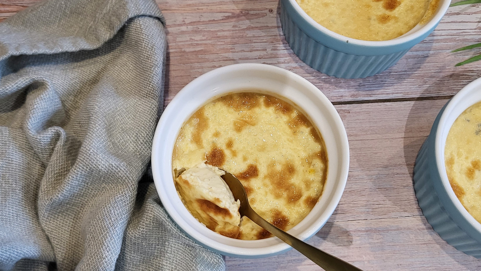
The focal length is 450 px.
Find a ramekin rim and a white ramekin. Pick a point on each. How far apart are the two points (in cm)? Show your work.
Ramekin rim: pixel (306, 232), depth ≈ 19.5 cm
White ramekin: pixel (264, 85), depth ≈ 22.6 cm
Offset in the image plane ≈ 7.0 cm
Depth offset = 22.6 - 19.5 = 3.1 cm
Distance = √(offset in the image plane² + depth offset²) = √(7.0² + 3.1²) = 7.7 cm
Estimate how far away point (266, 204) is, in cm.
21.5
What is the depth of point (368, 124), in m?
0.246
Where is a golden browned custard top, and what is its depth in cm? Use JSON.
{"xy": [258, 154], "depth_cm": 22.2}
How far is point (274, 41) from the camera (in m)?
0.260
